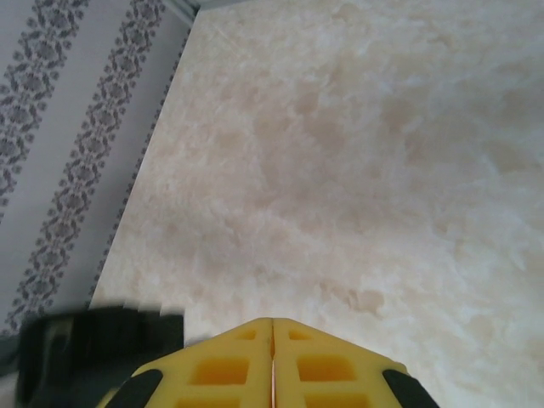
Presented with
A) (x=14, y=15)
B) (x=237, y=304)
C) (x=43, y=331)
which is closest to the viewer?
(x=43, y=331)

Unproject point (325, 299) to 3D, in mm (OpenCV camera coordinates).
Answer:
(62, 106, 386)

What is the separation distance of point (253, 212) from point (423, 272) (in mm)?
237

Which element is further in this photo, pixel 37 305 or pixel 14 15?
pixel 37 305

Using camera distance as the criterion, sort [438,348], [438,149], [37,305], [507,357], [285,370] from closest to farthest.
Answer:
[285,370] < [507,357] < [438,348] < [438,149] < [37,305]

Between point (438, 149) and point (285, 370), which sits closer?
point (285, 370)

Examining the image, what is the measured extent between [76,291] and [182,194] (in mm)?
352

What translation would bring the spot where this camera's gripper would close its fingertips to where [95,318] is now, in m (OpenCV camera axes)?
(-0.076, 0.012, 0.049)

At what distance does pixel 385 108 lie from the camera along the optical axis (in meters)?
0.404

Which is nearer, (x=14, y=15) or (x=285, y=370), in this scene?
(x=285, y=370)

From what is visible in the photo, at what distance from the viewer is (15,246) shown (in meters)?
0.600

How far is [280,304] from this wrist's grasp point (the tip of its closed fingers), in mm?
336

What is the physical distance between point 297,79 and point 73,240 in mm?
543

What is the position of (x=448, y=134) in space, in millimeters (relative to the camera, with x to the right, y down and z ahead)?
(188, -78, 355)

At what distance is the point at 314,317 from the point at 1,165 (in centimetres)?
57.1

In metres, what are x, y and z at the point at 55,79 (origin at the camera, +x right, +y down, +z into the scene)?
(-0.388, -0.229, 0.592)

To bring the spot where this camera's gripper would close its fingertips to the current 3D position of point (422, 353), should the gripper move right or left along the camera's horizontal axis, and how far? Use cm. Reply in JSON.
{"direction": "right", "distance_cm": 14.3}

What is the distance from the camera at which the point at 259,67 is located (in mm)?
548

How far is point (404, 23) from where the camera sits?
1.370 feet

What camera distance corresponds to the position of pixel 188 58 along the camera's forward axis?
0.679m

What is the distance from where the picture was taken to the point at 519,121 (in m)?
0.320

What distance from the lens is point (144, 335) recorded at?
0.151 m

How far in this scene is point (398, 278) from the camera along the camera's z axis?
13.68 inches

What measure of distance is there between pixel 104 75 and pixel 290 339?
72.8 centimetres

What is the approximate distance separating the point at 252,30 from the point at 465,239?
483mm

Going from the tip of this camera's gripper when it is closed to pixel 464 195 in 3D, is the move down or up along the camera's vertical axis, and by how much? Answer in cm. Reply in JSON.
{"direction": "up", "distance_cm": 4.7}

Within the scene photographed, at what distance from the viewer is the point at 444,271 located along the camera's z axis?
1.066 ft
